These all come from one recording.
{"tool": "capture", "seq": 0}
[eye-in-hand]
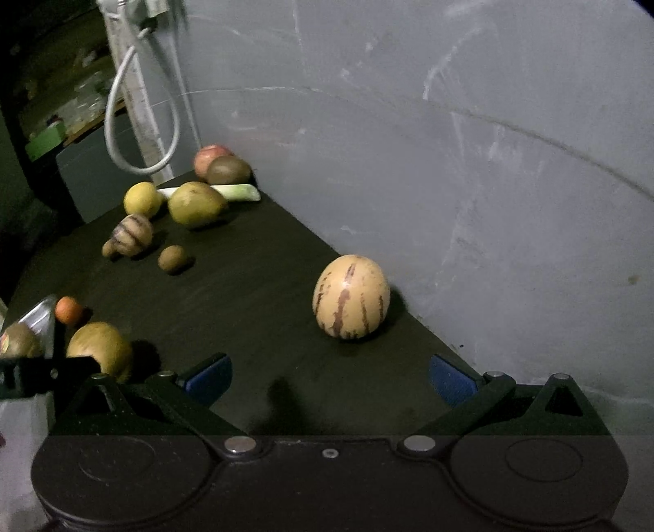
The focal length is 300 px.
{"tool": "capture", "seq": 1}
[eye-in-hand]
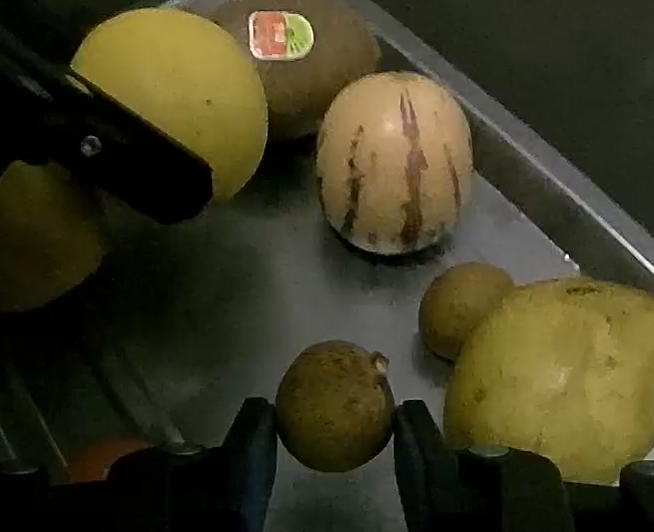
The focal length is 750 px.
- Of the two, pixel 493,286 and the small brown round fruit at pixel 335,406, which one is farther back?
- Pixel 493,286
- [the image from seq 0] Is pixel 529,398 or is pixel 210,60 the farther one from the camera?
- Pixel 210,60
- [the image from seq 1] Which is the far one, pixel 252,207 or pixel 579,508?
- Pixel 252,207
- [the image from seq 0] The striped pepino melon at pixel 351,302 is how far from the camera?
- 17.7 cm
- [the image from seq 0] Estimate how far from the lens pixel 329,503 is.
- 4.0 cm
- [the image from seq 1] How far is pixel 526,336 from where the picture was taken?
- 16.4 cm
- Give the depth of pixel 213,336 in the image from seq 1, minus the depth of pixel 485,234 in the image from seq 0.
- 9.0 cm
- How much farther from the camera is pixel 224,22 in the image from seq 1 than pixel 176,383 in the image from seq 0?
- 14.4 cm
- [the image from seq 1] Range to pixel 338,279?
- 23.5 cm
